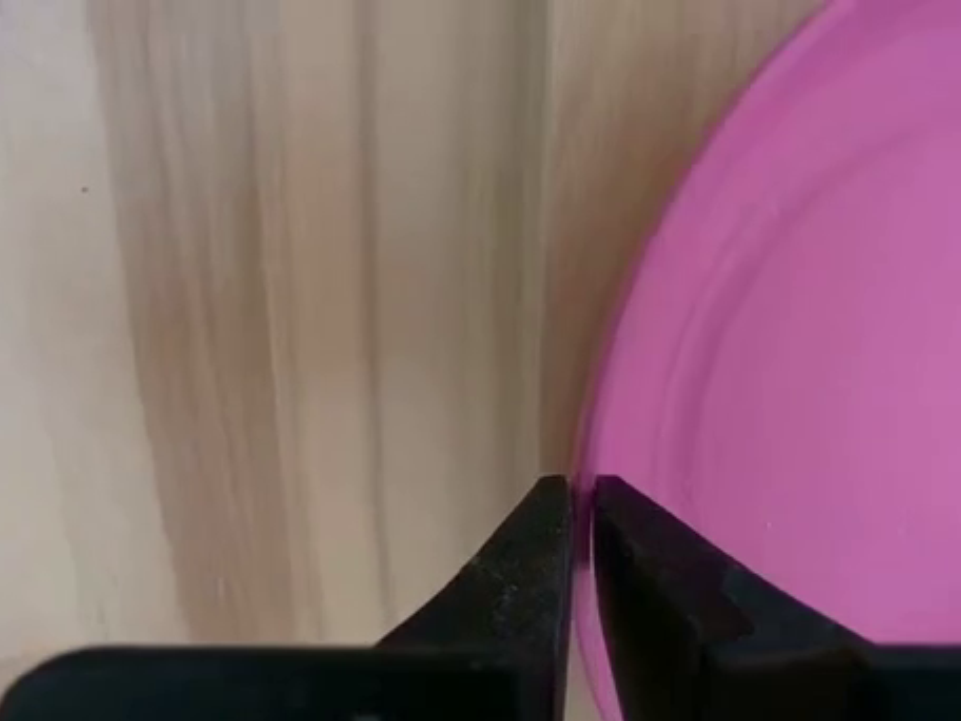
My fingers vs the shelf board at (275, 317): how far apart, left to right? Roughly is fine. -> It's 0.07 meters to the left.
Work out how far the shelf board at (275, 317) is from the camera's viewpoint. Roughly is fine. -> Maybe 0.16 meters.
